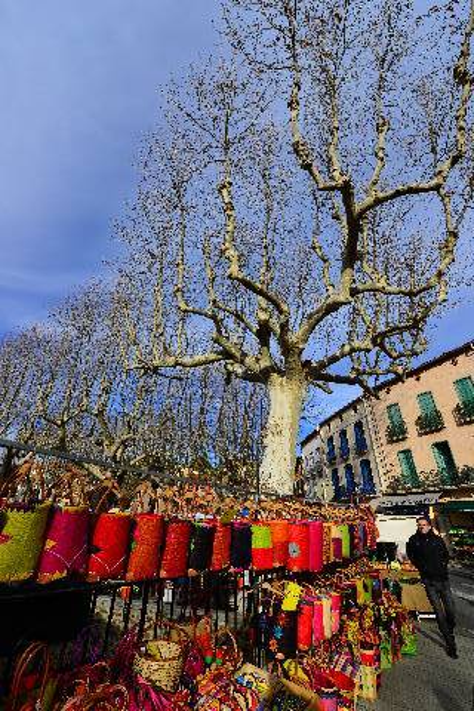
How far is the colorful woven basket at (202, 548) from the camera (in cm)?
310.5
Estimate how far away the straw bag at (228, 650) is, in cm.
325.8
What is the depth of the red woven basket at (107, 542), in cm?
241.6
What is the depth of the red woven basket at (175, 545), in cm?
281.2
